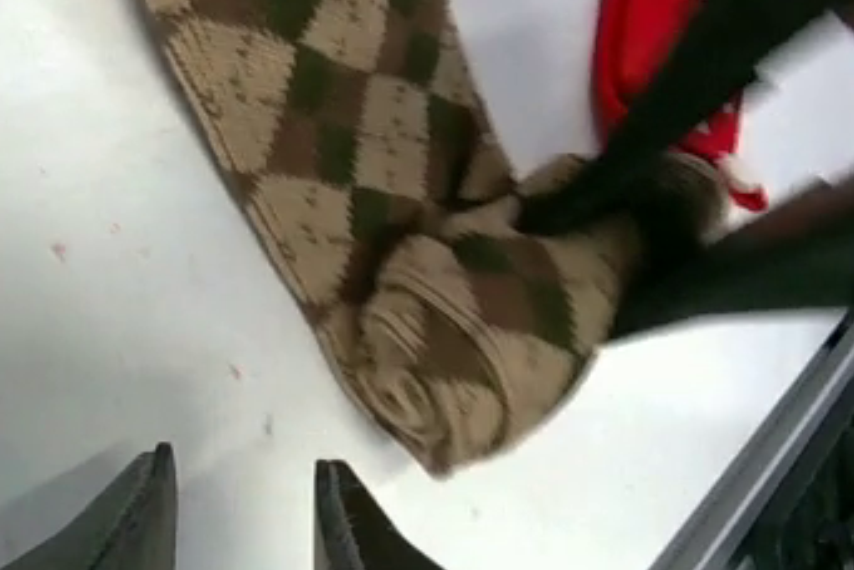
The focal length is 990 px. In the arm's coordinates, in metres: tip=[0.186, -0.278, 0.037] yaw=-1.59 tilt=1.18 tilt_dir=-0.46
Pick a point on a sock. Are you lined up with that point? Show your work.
Sock: pixel (350, 129)
Spot straight below the gripper: (128, 473)
Error right in the image ≈ 0.043 m
Error up in the image ≈ 0.069 m
Image right, in the arm's axes = (cos(yaw), sin(yaw)) = (cos(-1.59), sin(-1.59)) = (-0.019, -1.000)
Image up, in the arm's axes = (-sin(yaw), cos(yaw)) = (1.000, -0.019)
Move = error right × image right + error up × image up = 0.043 × (-0.019, -1.000) + 0.069 × (1.000, -0.019) = (0.068, -0.044) m
New position = tip + move = (0.186, -0.278) + (0.068, -0.044) = (0.254, -0.322) m
Length of the move = √(0.068² + (-0.044)²) = 0.081 m
Lined up (within 0.02 m)? 0.081 ≥ 0.02, so no
